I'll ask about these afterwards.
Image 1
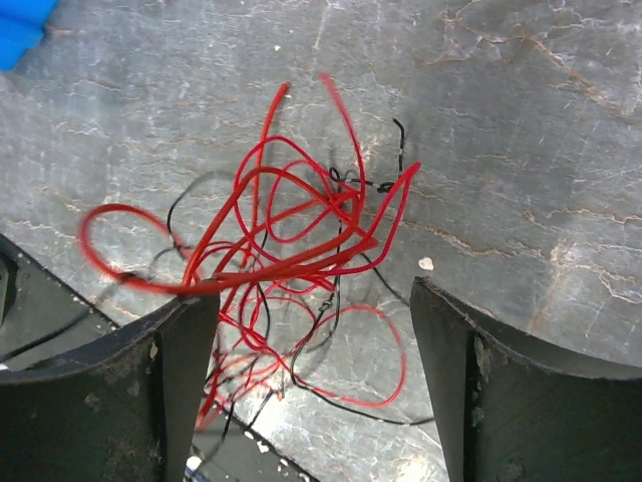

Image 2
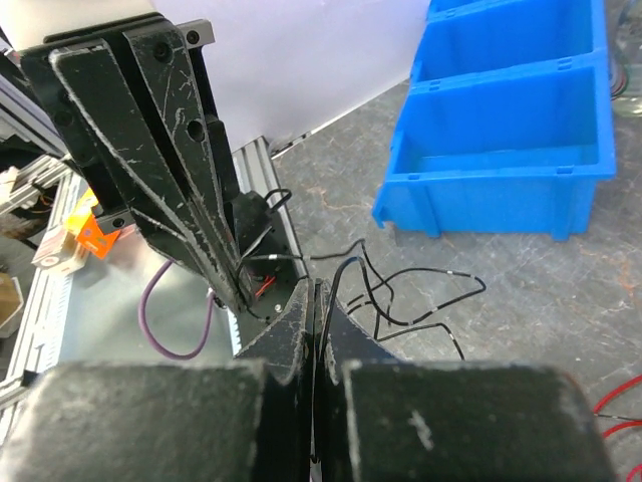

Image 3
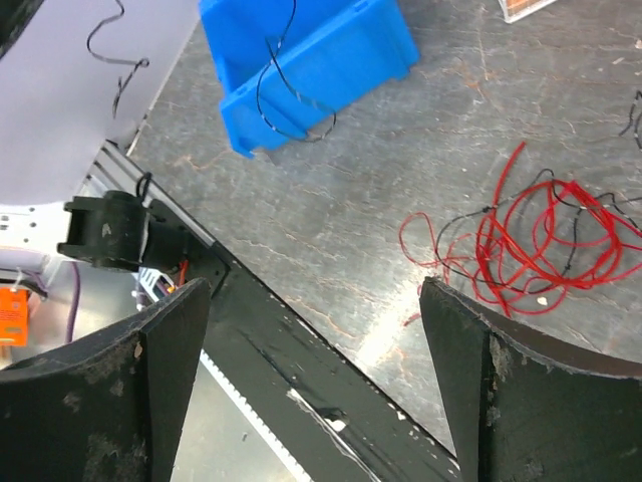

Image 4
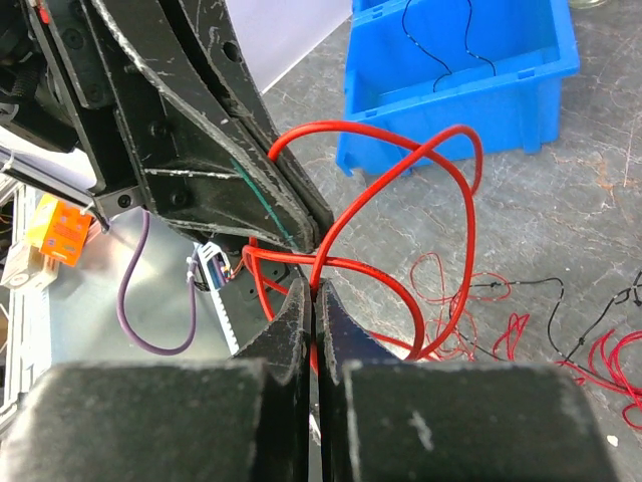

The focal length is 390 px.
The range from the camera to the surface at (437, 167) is 44.9 centimetres.
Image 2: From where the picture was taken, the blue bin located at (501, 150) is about 50.7 centimetres away.
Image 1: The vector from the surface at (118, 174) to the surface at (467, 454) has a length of 26.6 centimetres.
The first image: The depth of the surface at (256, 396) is 24.4 centimetres.
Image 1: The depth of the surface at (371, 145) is 19.2 centimetres.
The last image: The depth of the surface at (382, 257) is 44.0 centimetres.
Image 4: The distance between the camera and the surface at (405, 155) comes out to 43.7 centimetres.
